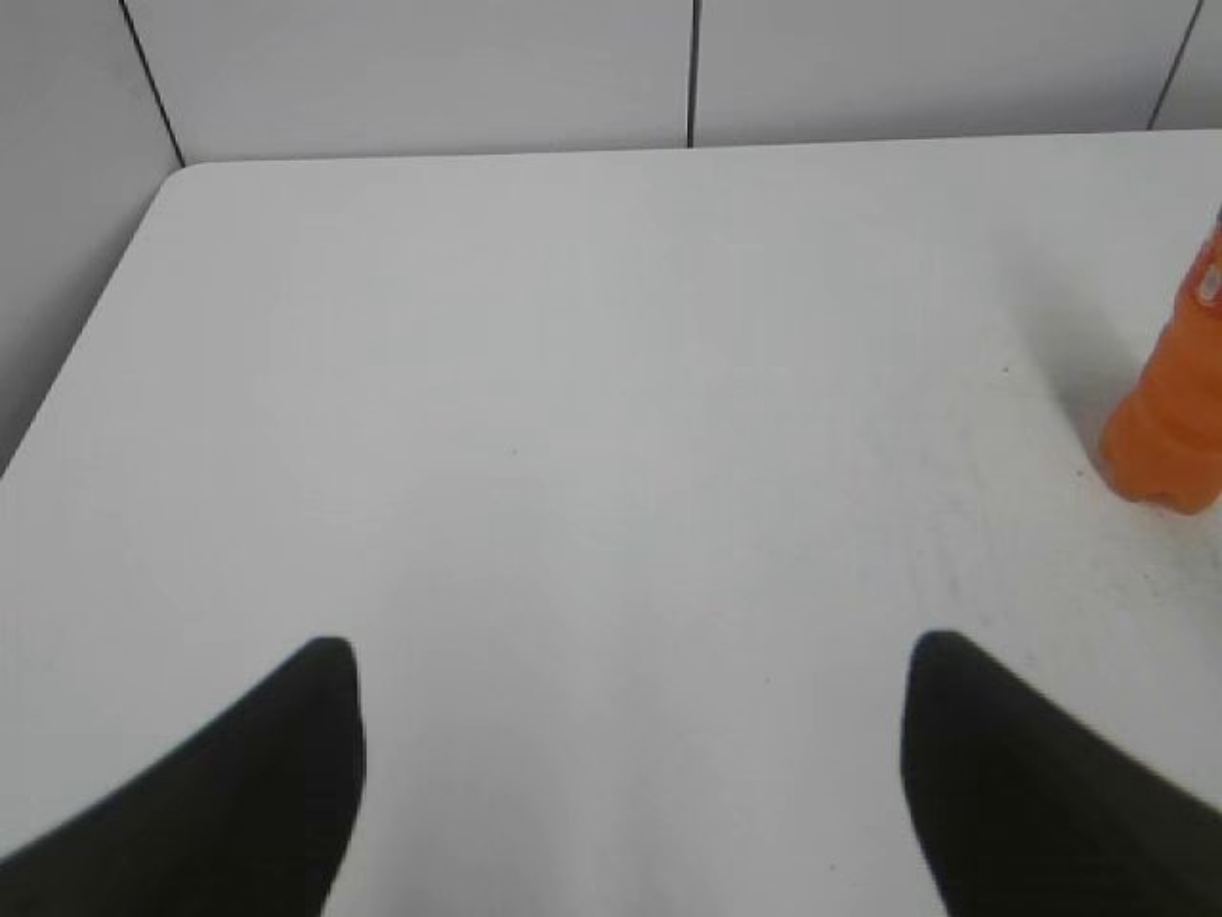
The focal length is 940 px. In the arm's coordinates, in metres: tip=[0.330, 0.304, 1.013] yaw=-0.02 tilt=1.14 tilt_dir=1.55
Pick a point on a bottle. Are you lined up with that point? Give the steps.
Bottle: at (1165, 438)
Going straight down, the gripper lands: below the picture
Error right in the picture ~ 0.246 m
Error up in the picture ~ 0.239 m
Picture right, in the arm's axes = (cos(yaw), sin(yaw)) = (cos(-0.02), sin(-0.02)) = (1.000, -0.020)
Picture up, in the arm's axes = (-sin(yaw), cos(yaw)) = (0.020, 1.000)
Move = error right * picture right + error up * picture up = 0.246 * (1.000, -0.020) + 0.239 * (0.020, 1.000) = (0.251, 0.234) m
Goal = tip + move = (0.330, 0.304) + (0.251, 0.234) = (0.581, 0.538) m
Length of the move = sqrt(0.251**2 + 0.234**2) = 0.343 m
Lined up (within 0.02 m)? 0.343 >= 0.02, so no
